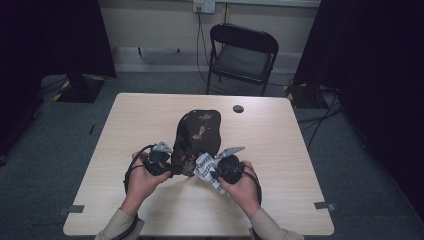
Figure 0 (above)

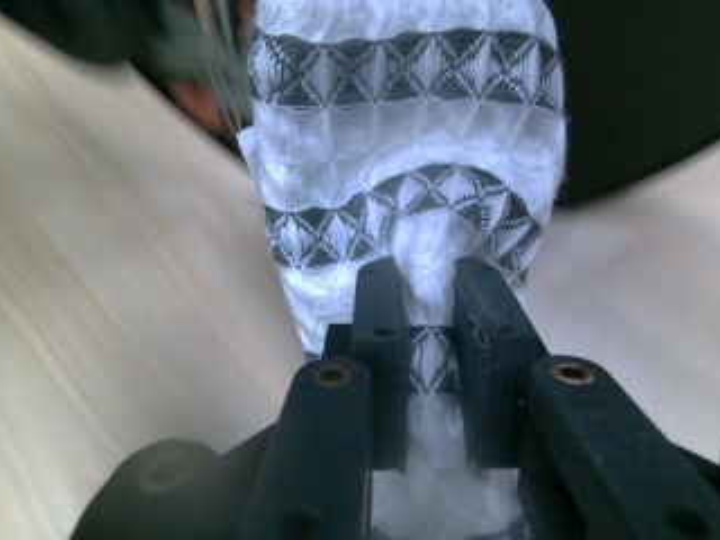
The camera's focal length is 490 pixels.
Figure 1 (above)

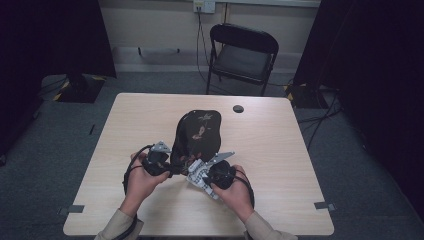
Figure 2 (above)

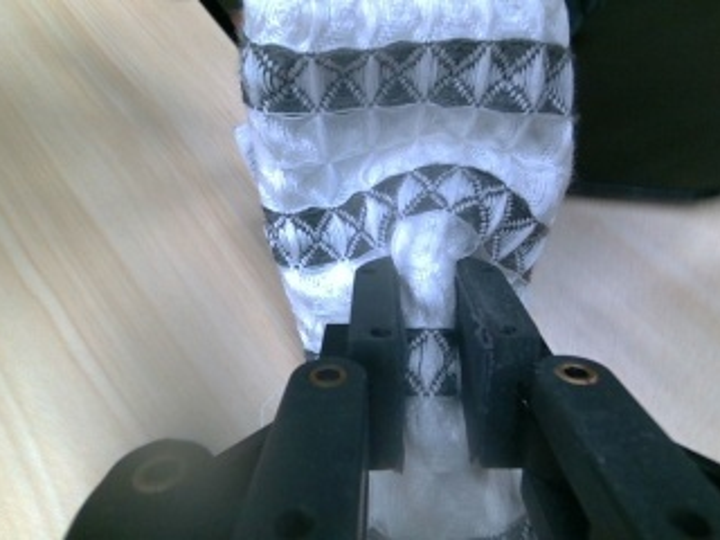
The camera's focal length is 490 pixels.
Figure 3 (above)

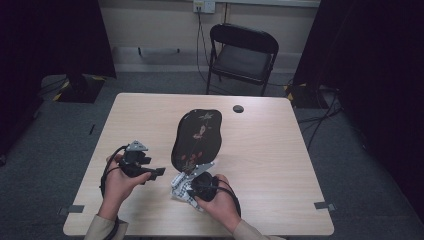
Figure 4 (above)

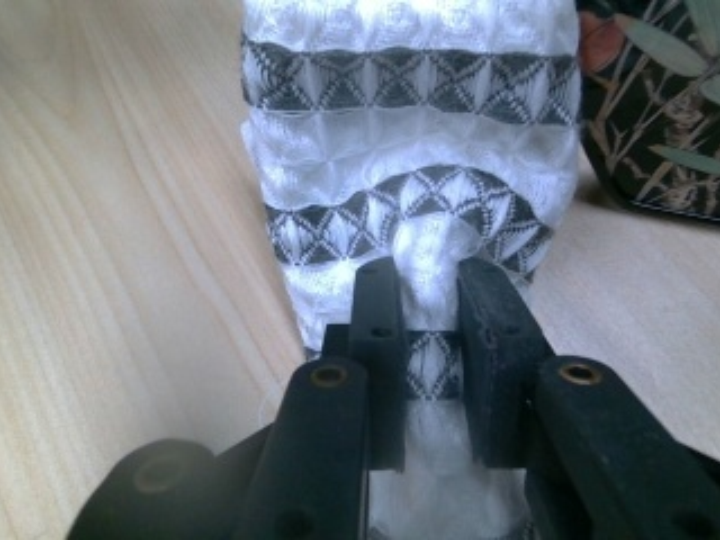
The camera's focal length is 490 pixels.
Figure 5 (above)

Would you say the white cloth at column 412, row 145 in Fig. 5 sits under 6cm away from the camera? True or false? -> False.
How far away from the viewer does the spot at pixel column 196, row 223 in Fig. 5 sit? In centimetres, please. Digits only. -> 14.5
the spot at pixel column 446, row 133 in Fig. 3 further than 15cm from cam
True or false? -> False.
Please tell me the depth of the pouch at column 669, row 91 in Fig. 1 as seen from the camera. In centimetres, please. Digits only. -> 13.0
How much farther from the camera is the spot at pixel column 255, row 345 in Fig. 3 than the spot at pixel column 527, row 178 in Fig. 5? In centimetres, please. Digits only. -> 5.3
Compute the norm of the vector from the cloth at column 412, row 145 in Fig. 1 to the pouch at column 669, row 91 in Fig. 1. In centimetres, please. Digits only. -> 8.4
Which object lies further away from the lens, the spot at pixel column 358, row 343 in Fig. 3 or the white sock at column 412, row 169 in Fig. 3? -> white sock at column 412, row 169 in Fig. 3
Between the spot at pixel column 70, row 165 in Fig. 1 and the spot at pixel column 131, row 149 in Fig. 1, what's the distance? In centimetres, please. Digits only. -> 2.6
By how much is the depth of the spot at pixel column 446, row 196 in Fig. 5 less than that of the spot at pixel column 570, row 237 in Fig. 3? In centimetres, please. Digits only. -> 5.0
